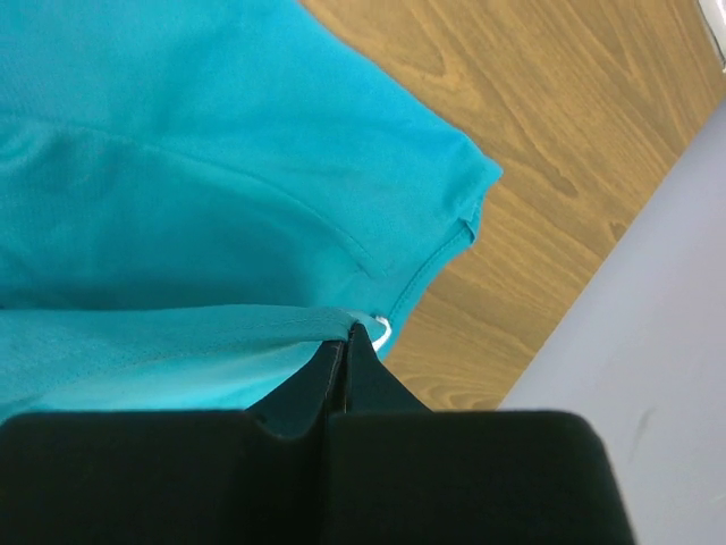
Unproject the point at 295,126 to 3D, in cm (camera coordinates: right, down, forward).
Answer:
(-3.1, -6.5, 19.5)

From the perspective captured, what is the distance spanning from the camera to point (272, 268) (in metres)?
0.22

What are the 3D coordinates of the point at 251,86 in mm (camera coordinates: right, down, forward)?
(-47, -77, 181)

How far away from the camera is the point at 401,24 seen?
19.7cm

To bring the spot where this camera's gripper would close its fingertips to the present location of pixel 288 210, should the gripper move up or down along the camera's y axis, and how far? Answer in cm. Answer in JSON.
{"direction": "up", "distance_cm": 5.0}

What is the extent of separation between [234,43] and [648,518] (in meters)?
0.37

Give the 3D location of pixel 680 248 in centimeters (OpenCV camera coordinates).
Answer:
(24.6, -2.1, 34.4)

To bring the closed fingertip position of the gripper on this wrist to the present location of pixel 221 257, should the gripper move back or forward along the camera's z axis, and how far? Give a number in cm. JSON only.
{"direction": "forward", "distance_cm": 5.5}

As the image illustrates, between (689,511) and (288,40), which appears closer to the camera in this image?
(288,40)

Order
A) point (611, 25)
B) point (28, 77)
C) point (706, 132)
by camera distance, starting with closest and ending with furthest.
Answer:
point (28, 77) < point (611, 25) < point (706, 132)

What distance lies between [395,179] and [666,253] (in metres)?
0.26

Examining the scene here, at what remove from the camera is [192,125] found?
178 millimetres

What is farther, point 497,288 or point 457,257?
point 497,288

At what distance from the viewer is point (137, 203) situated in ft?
0.59

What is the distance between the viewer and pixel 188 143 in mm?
181

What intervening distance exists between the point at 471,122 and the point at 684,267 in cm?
22.7

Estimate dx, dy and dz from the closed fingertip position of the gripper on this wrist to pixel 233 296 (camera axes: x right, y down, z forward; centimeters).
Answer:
(-5.7, -0.9, 6.4)

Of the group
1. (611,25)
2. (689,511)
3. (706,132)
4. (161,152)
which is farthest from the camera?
(706,132)

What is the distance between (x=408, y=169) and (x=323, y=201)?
48 millimetres

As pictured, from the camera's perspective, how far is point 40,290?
0.581ft

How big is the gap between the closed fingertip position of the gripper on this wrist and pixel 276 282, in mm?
82

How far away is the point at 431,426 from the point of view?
3.3 centimetres

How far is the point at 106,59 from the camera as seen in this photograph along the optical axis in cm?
15.5

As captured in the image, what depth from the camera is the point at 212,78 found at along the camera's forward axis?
0.17m

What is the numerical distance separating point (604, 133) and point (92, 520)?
0.32 meters

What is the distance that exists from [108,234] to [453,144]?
168 mm
